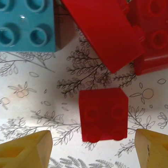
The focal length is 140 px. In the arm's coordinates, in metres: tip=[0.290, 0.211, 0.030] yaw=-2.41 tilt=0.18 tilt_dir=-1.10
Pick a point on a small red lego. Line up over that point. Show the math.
Small red lego: at (103, 113)
Where the gripper would land: (93, 135)
Gap right in the image ≈ 0.006 m
Gap up in the image ≈ 0.019 m
Image right, in the arm's axes = (cos(yaw), sin(yaw)) = (cos(-2.41), sin(-2.41)) = (-0.744, -0.668)
Image up, in the arm's axes = (-sin(yaw), cos(yaw)) = (0.668, -0.744)
Move = gap right × image right + gap up × image up = 0.006 × (-0.744, -0.668) + 0.019 × (0.668, -0.744) = (0.008, -0.018) m
Goal = tip + move = (0.290, 0.211) + (0.008, -0.018) = (0.298, 0.193) m
Distance to move = √(0.008² + (-0.018)²) = 0.01970 m
Lined up before the move (within 0.02 m)? 0.01970 < 0.02, so yes
